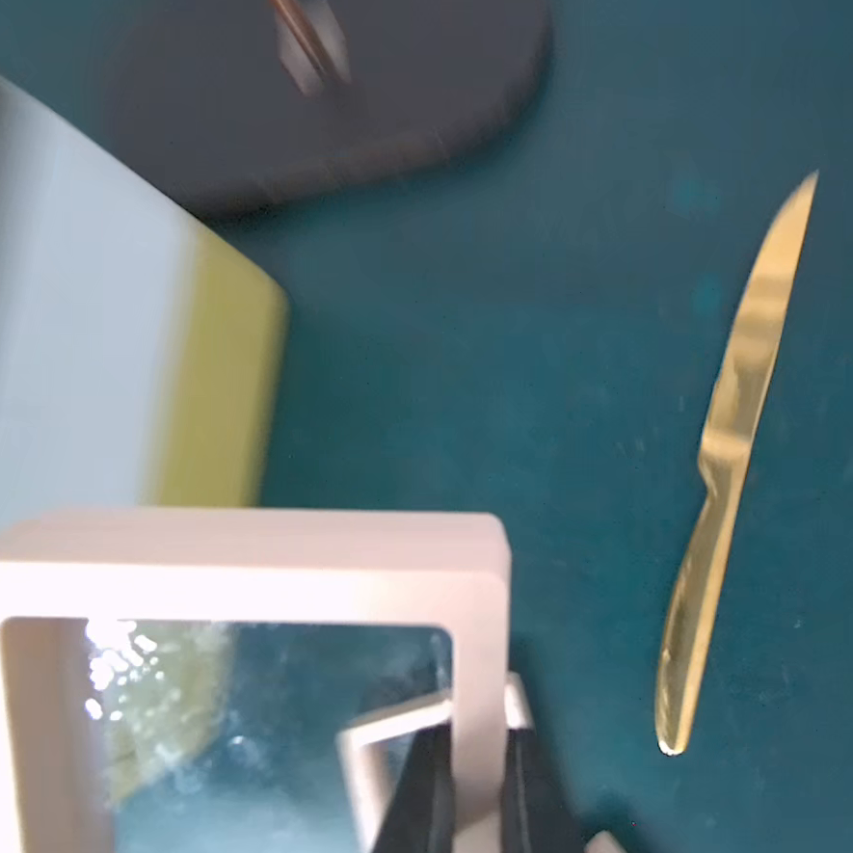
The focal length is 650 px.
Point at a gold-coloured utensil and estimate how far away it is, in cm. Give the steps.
Position in the image: (741, 388)
Edge pixels: (660, 743), (782, 206)
Apparent size = √((782 - 660)² + (743 - 206)²) = 551 px
True size ≈ 20.5 cm
Depth = focal length × true size / apparent size = 650 × 20.5 / 551 = 24.2 cm
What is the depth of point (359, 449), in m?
0.28
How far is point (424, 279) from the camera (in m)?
0.29
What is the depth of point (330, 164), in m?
0.28
